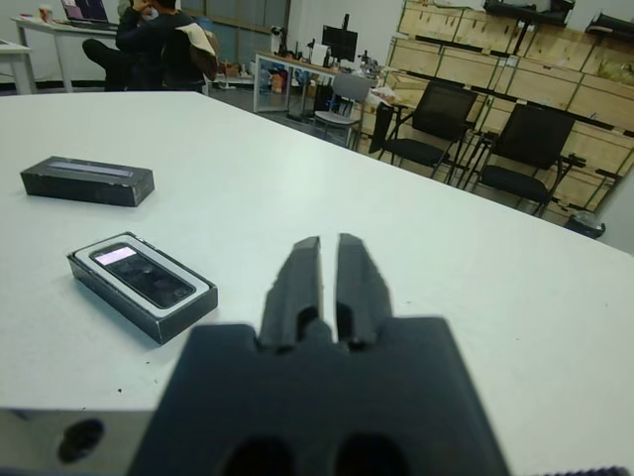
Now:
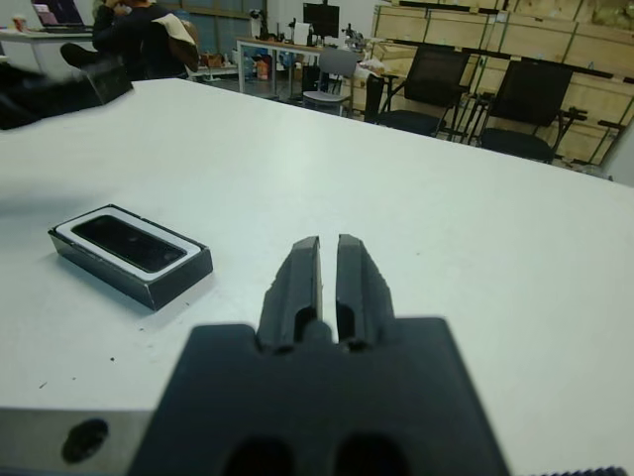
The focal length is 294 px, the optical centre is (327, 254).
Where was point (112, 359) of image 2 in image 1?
[119, 390]
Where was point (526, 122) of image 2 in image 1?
[526, 163]
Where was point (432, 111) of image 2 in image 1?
[437, 143]
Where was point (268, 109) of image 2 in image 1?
[281, 135]
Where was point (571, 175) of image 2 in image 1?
[561, 231]
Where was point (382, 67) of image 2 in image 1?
[393, 96]
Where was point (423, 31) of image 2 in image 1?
[435, 66]
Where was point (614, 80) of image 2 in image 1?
[614, 132]
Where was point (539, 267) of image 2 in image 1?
[520, 328]
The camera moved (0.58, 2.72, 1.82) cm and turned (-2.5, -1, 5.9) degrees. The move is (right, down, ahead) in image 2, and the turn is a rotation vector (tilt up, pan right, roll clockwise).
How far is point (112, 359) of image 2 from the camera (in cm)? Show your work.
Same point in image 1: (119, 390)
Lens distortion: small
Corrected for the turn = (119, 390) rotated by (2.5, 1, -5.9) degrees = (145, 393)
Disparity in y = 393 - 359 = 34 px
Pixels from centre = 393 - 254 = 139 px
Depth = (focal length × move down - pixels from centre × move ahead) / disparity = (294 × 2.72 - 139 × 1.82) / 34 = (799.68 - 252.98) / 34 = 546.7 / 34 = 16.1 cm
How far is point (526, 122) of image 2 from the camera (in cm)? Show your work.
Same point in image 1: (526, 163)
Lens distortion: small
Corrected for the turn = (526, 163) rotated by (2.5, 1, -5.9) degrees = (525, 127)
Disparity in y = 127 - 122 = 5 px, too small to triangulate
Depth ≈ 198.3 cm
